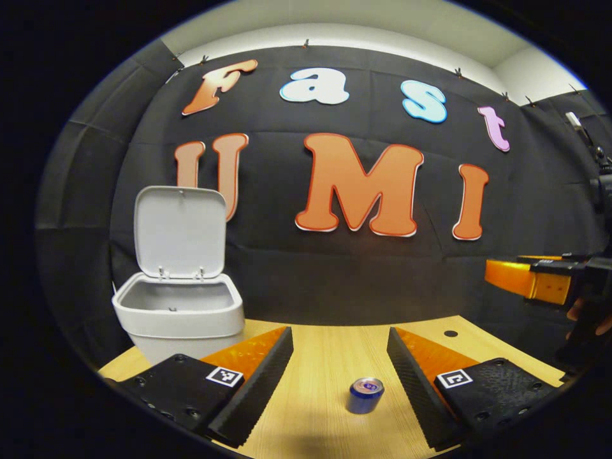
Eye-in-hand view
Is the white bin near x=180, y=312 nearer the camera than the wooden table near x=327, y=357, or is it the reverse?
white bin
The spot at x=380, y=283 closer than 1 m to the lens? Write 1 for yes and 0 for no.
1
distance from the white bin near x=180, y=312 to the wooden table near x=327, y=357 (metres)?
0.458
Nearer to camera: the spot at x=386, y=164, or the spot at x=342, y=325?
spot at x=386, y=164
